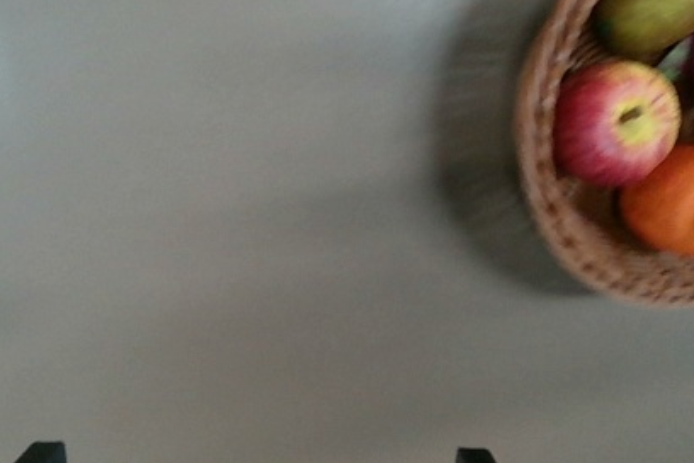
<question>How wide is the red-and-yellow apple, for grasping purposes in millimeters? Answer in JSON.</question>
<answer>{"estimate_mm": 68}</answer>
